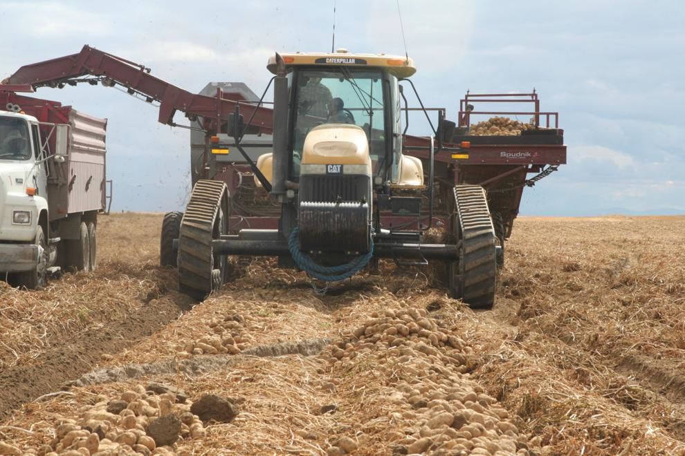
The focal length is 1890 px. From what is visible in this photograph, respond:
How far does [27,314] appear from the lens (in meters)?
19.4

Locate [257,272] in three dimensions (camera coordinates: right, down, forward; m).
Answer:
(-1.18, 0.62, 26.08)

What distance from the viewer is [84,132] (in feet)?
101

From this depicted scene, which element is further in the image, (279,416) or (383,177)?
(383,177)

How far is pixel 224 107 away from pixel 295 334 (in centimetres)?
1623

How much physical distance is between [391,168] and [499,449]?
1282 cm

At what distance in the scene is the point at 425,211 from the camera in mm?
27641

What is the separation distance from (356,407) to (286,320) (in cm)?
577

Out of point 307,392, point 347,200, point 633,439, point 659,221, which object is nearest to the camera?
point 633,439

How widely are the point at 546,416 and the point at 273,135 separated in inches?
422

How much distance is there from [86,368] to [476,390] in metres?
3.34

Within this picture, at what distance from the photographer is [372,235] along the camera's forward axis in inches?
824

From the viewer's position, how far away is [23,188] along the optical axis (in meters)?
24.8

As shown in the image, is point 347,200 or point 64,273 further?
point 64,273

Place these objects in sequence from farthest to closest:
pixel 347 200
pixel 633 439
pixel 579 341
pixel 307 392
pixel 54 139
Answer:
pixel 54 139, pixel 347 200, pixel 579 341, pixel 307 392, pixel 633 439

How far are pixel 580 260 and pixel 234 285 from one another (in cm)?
1195

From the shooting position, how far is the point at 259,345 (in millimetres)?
15281

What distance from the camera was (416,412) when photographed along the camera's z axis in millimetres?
11187

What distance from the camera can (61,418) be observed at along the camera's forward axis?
11148 mm

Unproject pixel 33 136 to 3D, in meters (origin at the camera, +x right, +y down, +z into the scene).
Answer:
(-4.26, -1.27, 26.09)

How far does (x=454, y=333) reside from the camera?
55.9 feet

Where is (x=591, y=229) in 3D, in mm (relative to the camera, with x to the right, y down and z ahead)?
(8665, 36, 65687)

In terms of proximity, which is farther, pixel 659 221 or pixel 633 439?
pixel 659 221
